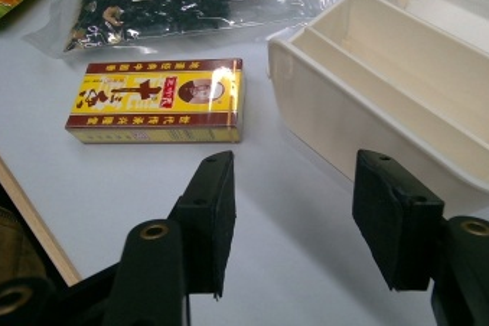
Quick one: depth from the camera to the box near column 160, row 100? ~21.8 centimeters
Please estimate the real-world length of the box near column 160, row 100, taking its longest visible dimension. ~12.1 centimeters
